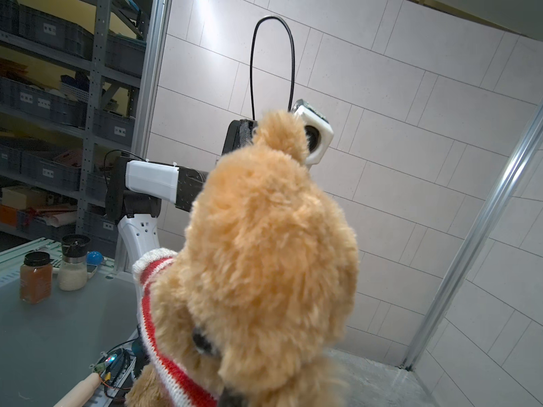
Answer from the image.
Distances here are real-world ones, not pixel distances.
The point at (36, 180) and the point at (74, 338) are 1.976 m apart.
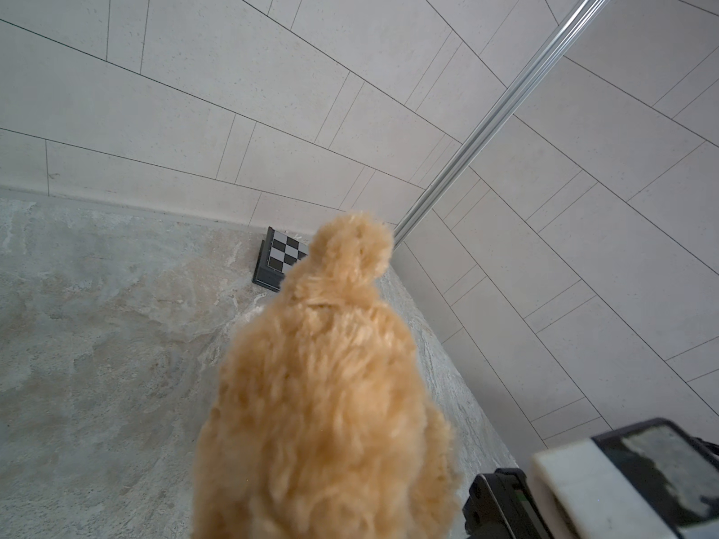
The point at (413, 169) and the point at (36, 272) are 0.750 m apart.
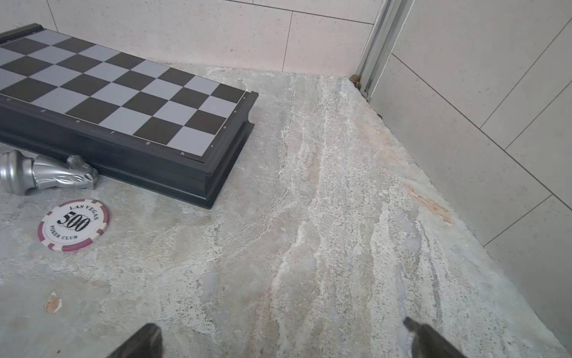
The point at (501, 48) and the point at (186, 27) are 0.395 m apart.
